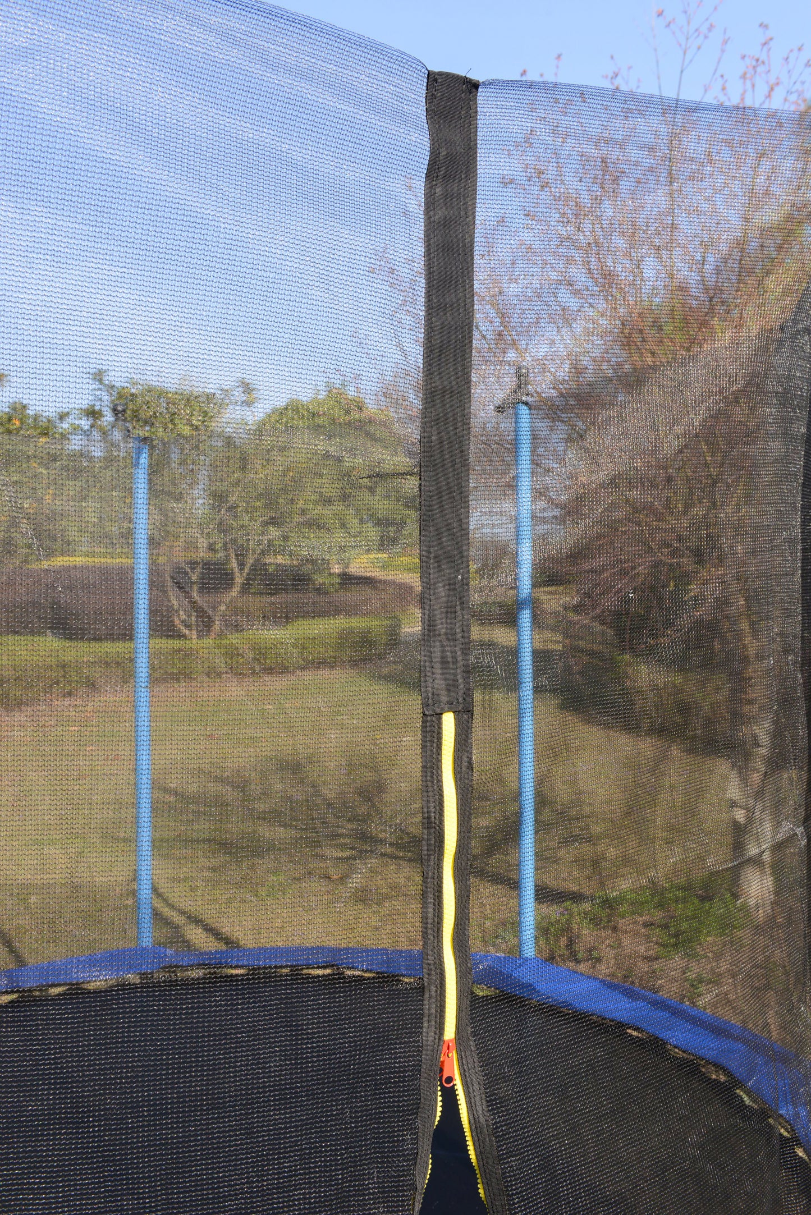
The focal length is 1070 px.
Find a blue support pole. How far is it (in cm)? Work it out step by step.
Position in the image: (525, 664)
Opposite edges: (521, 401), (525, 955)
Size in the image = √((525 - 521)² + (955 - 401)²) = 554 px
Real size ≈ 160.0 cm
Distance from the camera = focal length × real size / size in the image = 1070 × 160.0 / 554 = 309.0 cm
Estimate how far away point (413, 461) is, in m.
2.93
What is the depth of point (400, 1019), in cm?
290.2
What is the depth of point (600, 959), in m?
3.29
